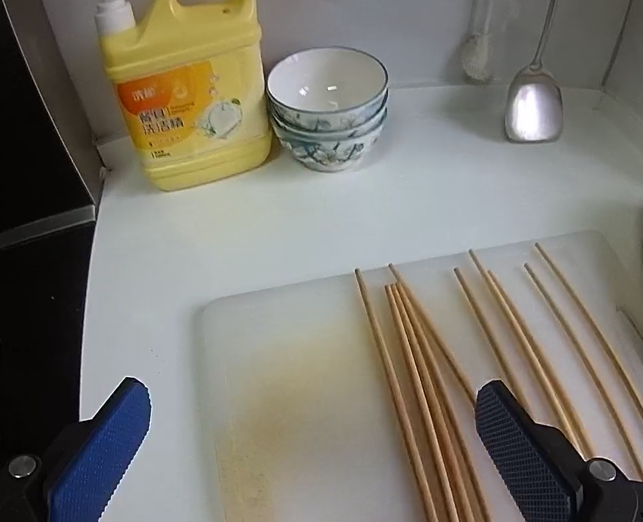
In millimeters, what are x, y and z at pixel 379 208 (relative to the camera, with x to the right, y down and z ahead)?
(55, -51, 383)

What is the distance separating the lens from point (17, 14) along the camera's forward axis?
22.1cm

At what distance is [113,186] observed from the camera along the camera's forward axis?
1.361 ft

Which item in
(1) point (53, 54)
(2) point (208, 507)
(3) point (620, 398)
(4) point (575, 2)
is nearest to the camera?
(2) point (208, 507)

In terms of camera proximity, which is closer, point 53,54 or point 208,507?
point 208,507

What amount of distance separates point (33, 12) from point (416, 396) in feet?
1.500

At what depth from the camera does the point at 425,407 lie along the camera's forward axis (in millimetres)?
251

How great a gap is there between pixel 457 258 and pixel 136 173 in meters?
0.354

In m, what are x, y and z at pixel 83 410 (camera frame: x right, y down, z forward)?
(-0.186, 0.117, 0.263)

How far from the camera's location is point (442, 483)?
220 mm

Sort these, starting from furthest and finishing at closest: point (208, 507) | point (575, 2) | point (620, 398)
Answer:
point (575, 2), point (620, 398), point (208, 507)

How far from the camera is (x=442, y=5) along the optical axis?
37.9 centimetres

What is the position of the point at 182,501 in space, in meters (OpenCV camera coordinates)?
(-0.093, 0.162, 0.228)

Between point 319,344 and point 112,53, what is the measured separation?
283mm

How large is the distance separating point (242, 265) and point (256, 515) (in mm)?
204

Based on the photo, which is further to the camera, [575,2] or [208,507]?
[575,2]

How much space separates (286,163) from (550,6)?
1.162ft

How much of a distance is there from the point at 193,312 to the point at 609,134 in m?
0.618

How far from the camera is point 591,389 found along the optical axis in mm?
253

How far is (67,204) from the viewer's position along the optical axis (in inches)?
14.76

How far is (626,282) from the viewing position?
315mm

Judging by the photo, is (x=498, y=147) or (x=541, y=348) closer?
(x=541, y=348)

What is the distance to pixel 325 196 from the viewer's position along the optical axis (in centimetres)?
39.3
